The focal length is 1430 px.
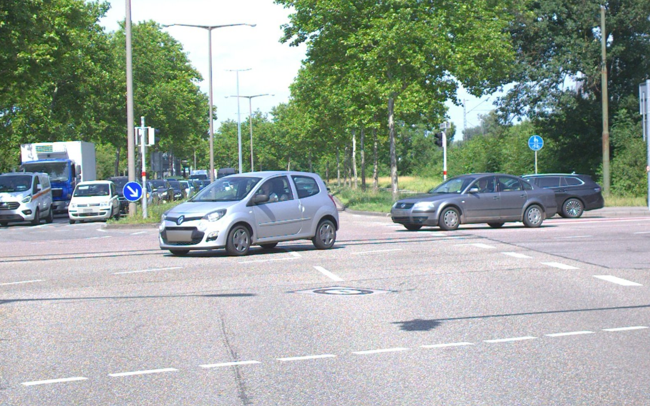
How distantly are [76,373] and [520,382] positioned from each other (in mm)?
3195

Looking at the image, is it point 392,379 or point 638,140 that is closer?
point 392,379

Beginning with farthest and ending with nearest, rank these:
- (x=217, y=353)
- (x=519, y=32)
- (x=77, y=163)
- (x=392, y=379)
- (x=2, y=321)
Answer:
(x=77, y=163) → (x=519, y=32) → (x=2, y=321) → (x=217, y=353) → (x=392, y=379)

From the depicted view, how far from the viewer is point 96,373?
1041 cm

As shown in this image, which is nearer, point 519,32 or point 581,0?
point 519,32

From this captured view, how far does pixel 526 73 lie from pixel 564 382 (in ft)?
180

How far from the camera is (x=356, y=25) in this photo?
63218 millimetres

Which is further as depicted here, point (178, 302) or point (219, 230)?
point (219, 230)

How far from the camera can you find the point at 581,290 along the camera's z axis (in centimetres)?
1719

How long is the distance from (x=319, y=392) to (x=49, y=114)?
220 ft

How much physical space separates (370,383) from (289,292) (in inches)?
280

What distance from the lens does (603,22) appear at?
62.7 m

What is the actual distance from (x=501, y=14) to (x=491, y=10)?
0.45 m

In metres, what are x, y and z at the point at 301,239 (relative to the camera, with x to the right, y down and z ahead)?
(-0.43, 0.67, 26.03)

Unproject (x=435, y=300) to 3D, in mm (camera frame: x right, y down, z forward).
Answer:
(1221, 1081, 15868)

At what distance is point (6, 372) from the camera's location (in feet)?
34.5

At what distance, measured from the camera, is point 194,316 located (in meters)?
14.3

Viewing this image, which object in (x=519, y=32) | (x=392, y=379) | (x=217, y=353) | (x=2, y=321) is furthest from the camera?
(x=519, y=32)

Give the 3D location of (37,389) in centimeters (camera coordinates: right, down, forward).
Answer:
(-194, 125, 966)

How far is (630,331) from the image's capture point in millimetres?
12892

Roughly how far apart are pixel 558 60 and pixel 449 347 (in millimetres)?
59405

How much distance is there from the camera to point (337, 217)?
26.7 m

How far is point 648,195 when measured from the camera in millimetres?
58256
